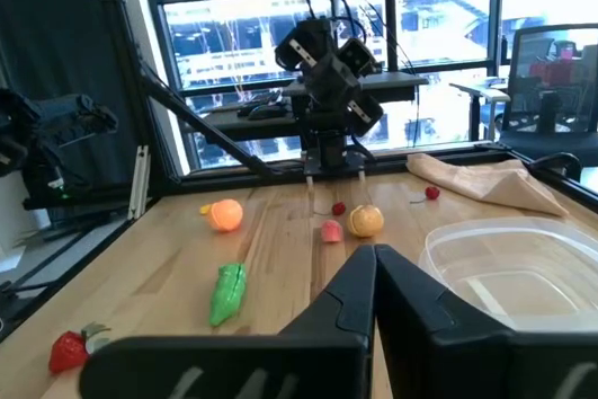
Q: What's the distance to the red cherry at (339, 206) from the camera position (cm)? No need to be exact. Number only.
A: 62
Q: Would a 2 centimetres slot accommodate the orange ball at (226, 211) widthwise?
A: No.
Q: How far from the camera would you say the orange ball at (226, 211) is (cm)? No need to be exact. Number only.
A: 56
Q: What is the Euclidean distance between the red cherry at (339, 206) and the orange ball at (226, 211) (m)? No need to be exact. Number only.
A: 0.18
